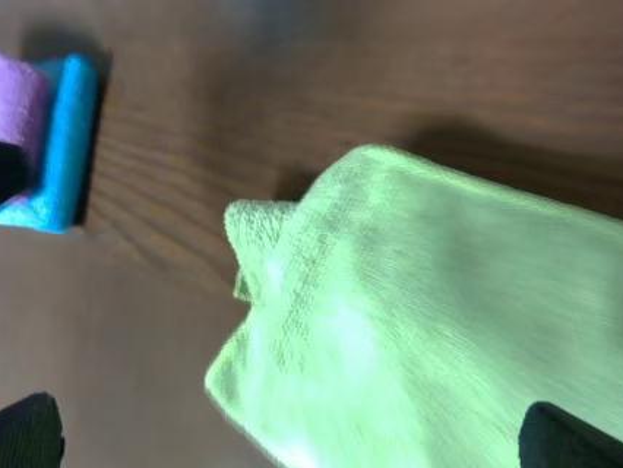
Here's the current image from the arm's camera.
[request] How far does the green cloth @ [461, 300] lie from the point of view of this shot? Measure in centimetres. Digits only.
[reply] 13.7
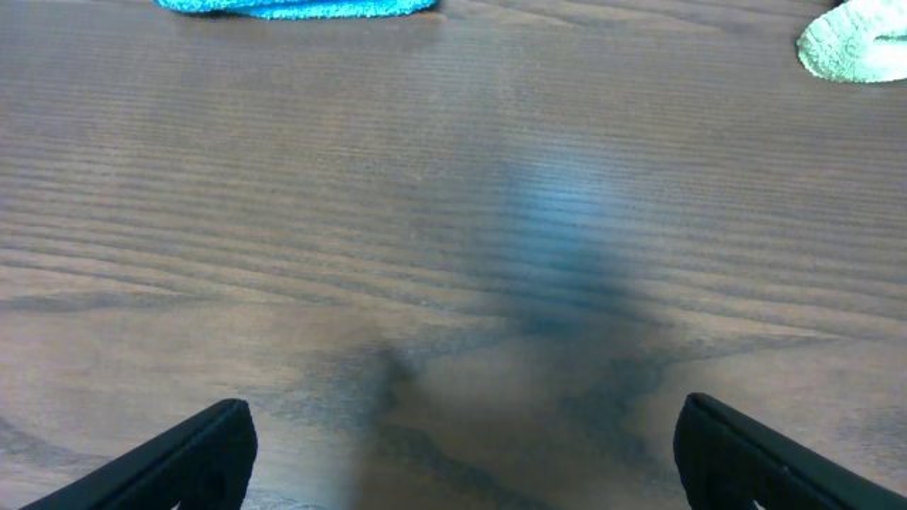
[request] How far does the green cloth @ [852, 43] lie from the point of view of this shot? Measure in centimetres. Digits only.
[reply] 23.9
